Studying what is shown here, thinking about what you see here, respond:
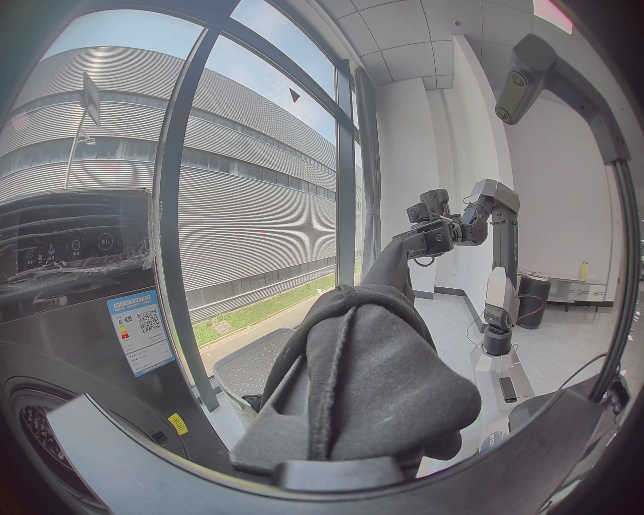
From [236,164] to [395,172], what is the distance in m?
1.778

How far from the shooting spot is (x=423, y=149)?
168.1 centimetres

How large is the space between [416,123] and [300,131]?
1.574 meters

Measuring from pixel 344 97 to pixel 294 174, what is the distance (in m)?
1.220

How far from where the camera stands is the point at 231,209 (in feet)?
2.468

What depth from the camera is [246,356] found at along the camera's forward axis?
1.796 feet

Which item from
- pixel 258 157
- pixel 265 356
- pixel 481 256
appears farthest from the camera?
pixel 481 256

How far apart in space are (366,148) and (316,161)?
0.751m

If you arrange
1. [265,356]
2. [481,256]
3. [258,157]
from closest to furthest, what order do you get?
[265,356] → [258,157] → [481,256]

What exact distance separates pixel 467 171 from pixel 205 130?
8.166ft

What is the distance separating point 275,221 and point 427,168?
1.816 meters

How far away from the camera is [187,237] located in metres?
0.592

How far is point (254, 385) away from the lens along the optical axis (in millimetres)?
522

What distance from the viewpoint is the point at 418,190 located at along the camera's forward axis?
5.835ft

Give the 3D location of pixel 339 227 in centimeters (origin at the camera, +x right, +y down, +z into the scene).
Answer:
(14.5, -29.0, 155.1)

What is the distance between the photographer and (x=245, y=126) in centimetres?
74.3

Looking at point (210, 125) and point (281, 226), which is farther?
point (281, 226)

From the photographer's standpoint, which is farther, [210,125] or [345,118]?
[345,118]

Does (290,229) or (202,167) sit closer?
(202,167)

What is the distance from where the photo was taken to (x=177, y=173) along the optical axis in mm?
436

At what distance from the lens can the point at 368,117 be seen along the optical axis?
157.6 cm

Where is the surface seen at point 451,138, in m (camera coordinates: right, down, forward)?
(1.566, -1.493, 1.612)

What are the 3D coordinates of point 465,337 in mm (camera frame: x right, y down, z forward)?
(1140, 623, 1119)
